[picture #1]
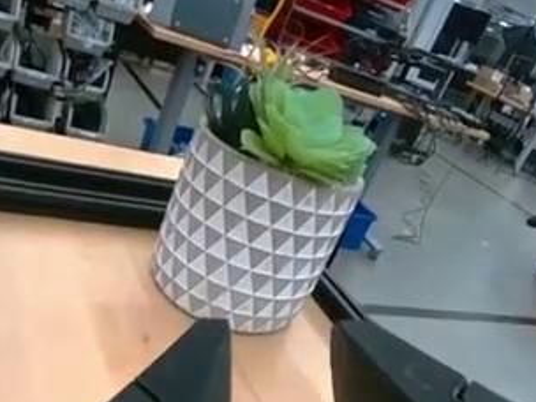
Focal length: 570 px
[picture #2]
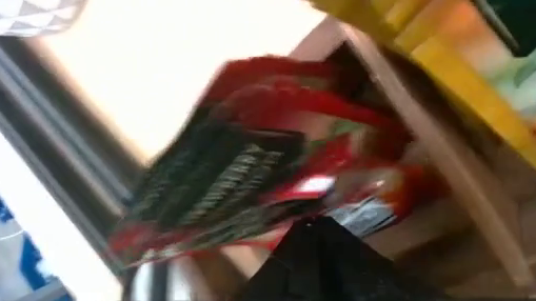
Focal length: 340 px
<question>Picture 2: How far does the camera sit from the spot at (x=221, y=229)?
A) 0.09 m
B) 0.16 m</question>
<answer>A) 0.09 m</answer>
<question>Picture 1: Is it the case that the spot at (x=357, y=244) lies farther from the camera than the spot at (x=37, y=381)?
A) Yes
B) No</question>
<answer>A) Yes</answer>
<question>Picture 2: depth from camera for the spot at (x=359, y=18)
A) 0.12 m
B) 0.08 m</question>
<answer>B) 0.08 m</answer>
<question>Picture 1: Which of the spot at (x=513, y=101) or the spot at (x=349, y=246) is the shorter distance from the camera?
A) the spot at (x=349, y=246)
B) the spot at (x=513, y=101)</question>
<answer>A) the spot at (x=349, y=246)</answer>
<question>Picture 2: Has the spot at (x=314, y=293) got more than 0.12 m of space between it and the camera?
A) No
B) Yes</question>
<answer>A) No</answer>
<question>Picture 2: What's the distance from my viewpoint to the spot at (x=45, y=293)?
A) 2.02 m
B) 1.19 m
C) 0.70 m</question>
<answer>A) 2.02 m</answer>
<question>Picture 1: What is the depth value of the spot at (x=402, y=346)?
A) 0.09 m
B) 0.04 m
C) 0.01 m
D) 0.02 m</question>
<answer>A) 0.09 m</answer>
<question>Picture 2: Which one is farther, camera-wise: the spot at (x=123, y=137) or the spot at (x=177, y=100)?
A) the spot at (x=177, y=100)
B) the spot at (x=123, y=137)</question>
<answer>B) the spot at (x=123, y=137)</answer>
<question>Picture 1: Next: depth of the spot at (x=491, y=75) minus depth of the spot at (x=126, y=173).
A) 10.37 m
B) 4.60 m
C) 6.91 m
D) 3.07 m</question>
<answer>B) 4.60 m</answer>
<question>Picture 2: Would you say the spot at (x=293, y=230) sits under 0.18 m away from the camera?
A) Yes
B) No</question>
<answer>A) Yes</answer>
